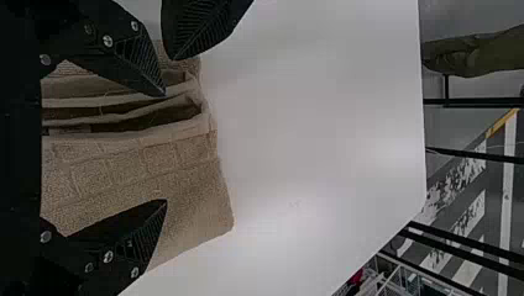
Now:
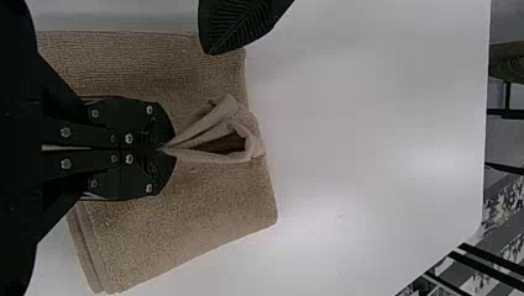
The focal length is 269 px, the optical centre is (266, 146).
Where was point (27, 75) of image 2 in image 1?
on the gripper
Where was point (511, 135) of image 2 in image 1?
[452, 122]
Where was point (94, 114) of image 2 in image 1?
moved
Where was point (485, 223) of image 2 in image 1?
[436, 204]
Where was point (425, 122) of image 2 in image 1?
[370, 114]
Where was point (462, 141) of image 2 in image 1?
[405, 130]
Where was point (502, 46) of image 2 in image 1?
[437, 42]
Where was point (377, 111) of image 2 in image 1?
[324, 107]
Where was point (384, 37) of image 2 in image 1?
[325, 37]
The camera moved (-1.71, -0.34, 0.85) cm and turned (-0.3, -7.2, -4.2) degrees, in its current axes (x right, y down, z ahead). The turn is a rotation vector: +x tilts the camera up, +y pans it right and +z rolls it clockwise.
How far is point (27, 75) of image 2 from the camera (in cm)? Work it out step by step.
Match in image 1: it moves with the camera, so can't triangulate
Depth by eye ≈ 9.2 cm
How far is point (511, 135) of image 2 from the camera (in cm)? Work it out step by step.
Match in image 1: (452, 122)
Lens distortion: small
Without the rotation = (452, 122) rotated by (0.3, 7.2, 4.2) degrees = (509, 134)
Shift in x = 509 - 511 = -2 px, too small to triangulate
Depth by eye ≈ 256.1 cm
